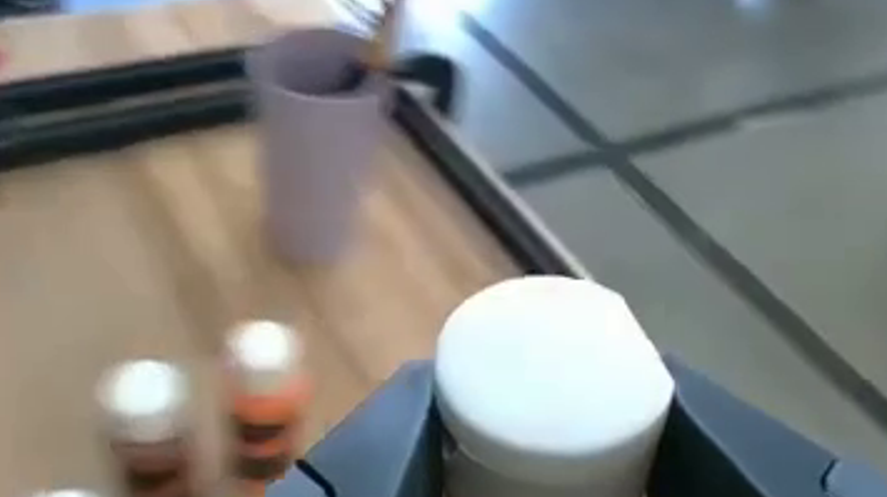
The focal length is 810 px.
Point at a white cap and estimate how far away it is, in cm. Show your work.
Location: (545, 400)
Opposite edges: (448, 435), (669, 407)
Apparent size = √((669 − 448)² + (435 − 407)²) = 223 px
Real size ≈ 2.4 cm
Distance = focal length × real size ÷ apparent size = 810 × 2.4 ÷ 223 = 8.7 cm
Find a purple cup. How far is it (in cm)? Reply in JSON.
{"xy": [311, 136], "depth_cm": 44.5}
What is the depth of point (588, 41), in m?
2.56
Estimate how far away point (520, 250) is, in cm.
54.6
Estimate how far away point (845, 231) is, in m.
2.09
